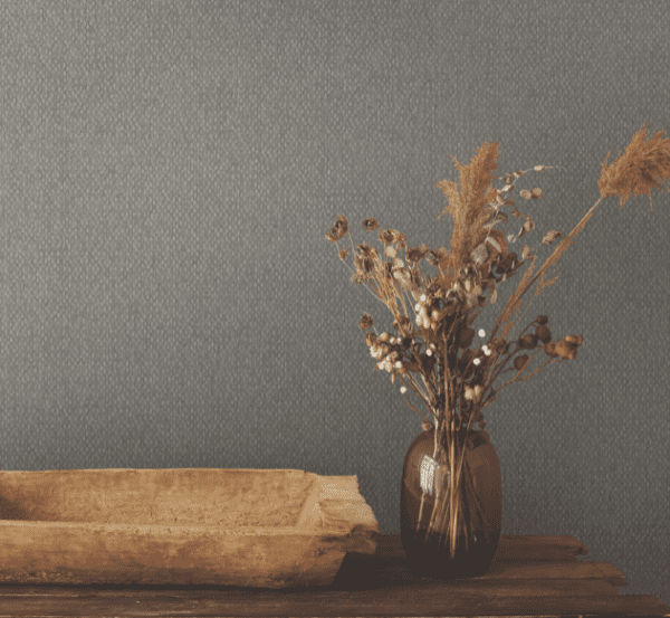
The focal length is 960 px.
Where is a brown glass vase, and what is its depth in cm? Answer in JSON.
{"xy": [440, 503], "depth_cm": 141.6}
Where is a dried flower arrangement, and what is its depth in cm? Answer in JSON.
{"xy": [477, 283], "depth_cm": 136.1}
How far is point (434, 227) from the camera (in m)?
1.767
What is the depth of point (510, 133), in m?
1.762
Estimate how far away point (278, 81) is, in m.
1.766
